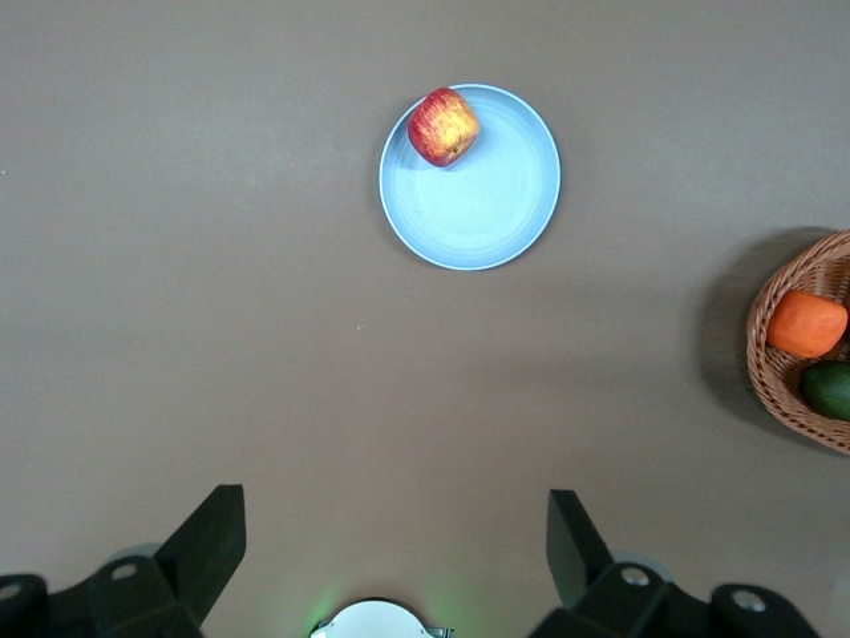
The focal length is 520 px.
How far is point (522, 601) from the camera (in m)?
0.713
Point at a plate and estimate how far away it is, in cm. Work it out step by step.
Location: (492, 200)
Edges: (386, 217), (552, 140)
Size in pixels = √((552 − 386)² + (217 − 140)²) = 183 px
Physical size ≈ 20.1 cm
Distance from the camera = focal length × physical size / size in pixels = 520 × 20.1 / 183 = 57.1 cm
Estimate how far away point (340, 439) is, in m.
0.667
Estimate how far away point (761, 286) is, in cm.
60.8
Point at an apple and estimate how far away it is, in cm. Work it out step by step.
Location: (444, 126)
Edges: (418, 152), (466, 103)
Size in pixels = √((466 − 418)² + (152 − 103)²) = 69 px
Physical size ≈ 6.8 cm
Distance from the camera = focal length × physical size / size in pixels = 520 × 6.8 / 69 = 51.2 cm
